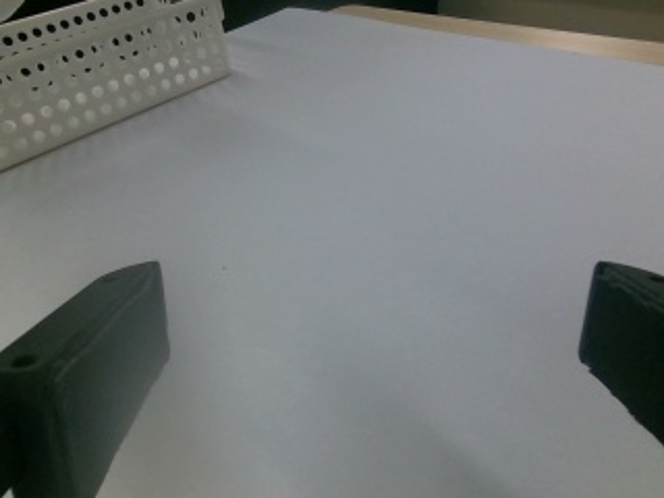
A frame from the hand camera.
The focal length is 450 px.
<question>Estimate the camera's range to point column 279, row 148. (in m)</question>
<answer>Looks like 0.316 m.</answer>
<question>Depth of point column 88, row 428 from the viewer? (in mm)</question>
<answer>The camera is 65 mm from point column 88, row 428.</answer>
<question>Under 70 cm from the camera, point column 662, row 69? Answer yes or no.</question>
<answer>yes</answer>
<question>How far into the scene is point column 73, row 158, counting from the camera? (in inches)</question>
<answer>It's roughly 13.8 in from the lens.</answer>
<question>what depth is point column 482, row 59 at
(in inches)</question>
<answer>Maybe 14.7 in.</answer>
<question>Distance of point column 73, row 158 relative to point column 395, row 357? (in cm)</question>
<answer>Looks like 30.8 cm.</answer>
